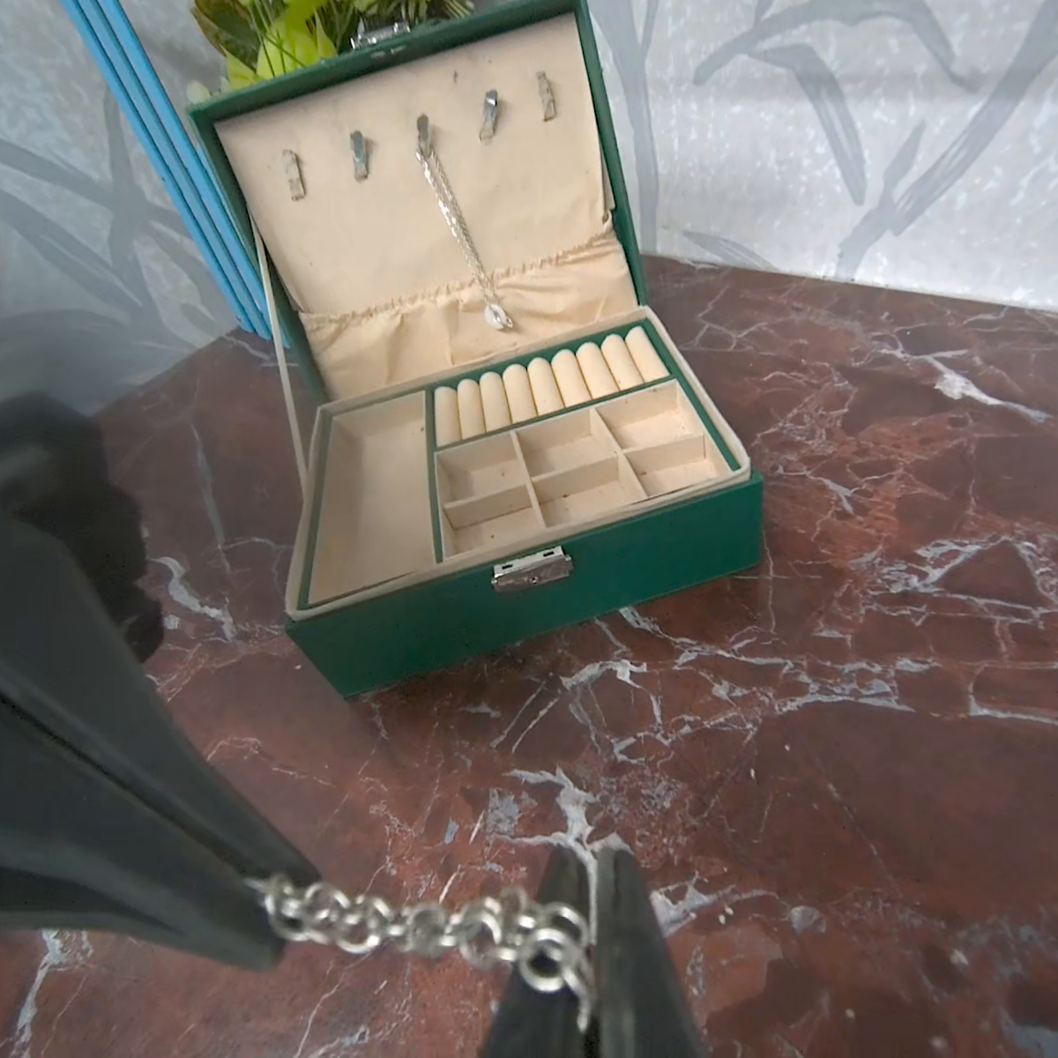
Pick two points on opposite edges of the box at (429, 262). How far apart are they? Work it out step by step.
Physical size: about 31.8 cm
Opposite edges: (360, 49), (549, 630)
Size in the image = sqrt((549 - 360)^2 + (630 - 49)^2) = 611 px
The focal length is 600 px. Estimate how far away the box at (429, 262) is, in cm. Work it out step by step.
Depth = focal length * physical size / size in the image = 600 * 31.8 / 611 = 31.2 cm
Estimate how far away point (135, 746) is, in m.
0.100
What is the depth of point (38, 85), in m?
0.529
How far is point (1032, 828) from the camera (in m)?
0.219
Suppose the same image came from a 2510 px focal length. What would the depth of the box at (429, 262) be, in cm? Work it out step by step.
Depth = focal length * physical size / size in the image = 2510 * 31.8 / 611 = 130.6 cm
